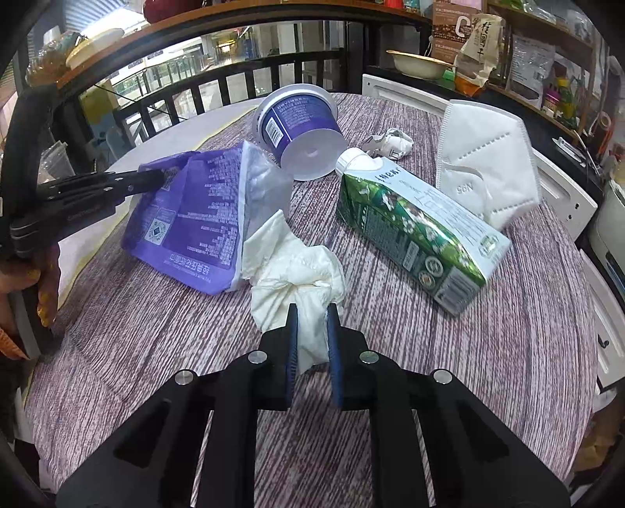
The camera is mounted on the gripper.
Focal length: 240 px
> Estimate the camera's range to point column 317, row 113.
182 mm
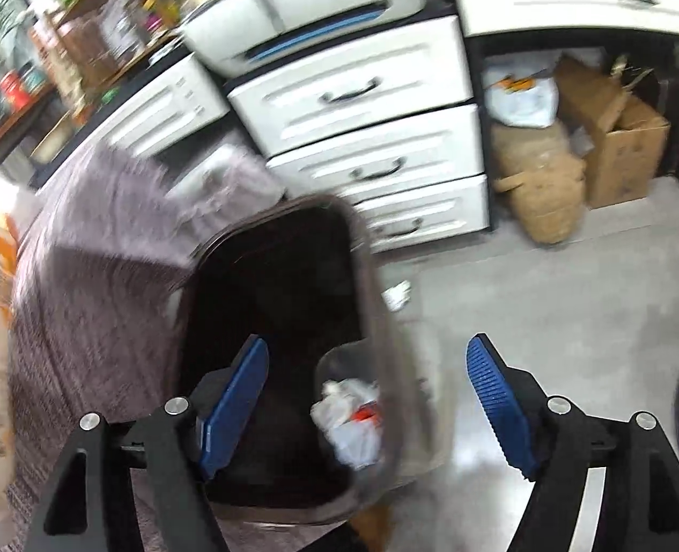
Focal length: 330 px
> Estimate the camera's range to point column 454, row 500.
522 mm
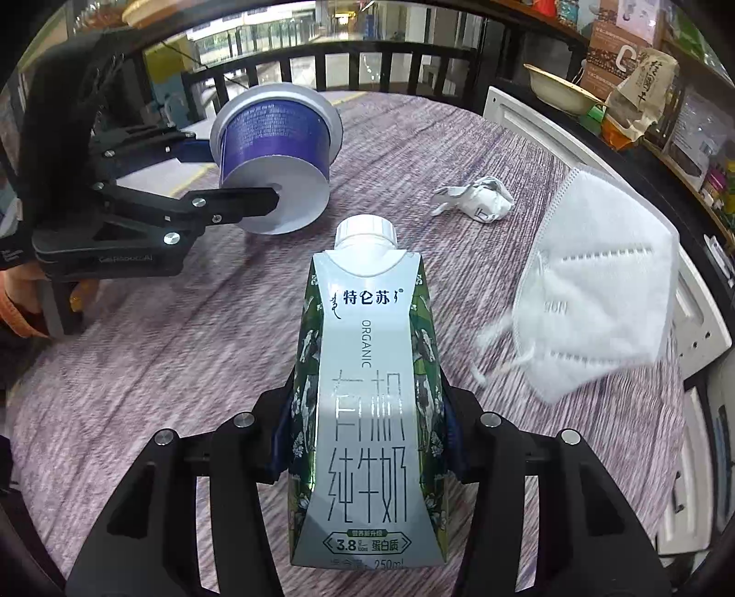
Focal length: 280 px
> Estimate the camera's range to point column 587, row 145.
340 mm
